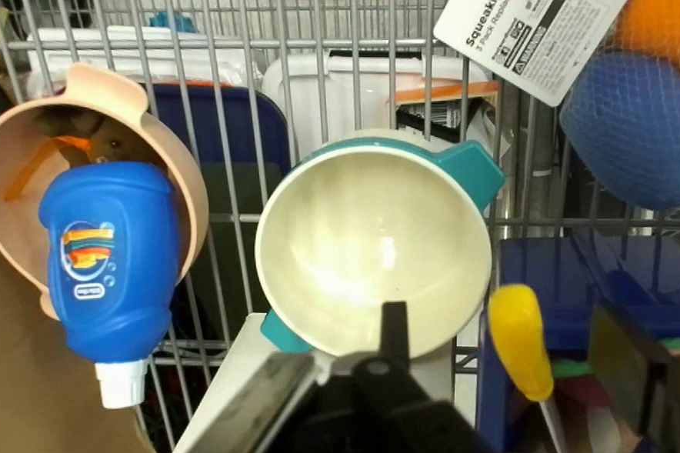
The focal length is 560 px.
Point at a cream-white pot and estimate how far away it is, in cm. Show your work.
Location: (376, 238)
Edges: (255, 239), (491, 254)
Size in pixels = sqrt((491 - 255)^2 + (254 - 239)^2) = 236 px
Real size: about 12.4 cm
Distance from the camera = focal length * real size / size in pixels = 560 * 12.4 / 236 = 29.4 cm
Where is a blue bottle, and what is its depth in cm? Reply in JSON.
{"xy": [116, 262], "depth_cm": 28.0}
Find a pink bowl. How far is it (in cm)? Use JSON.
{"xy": [0, 201], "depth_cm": 31.1}
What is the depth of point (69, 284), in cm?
28.6
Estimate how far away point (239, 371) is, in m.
0.318
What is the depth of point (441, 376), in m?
0.302
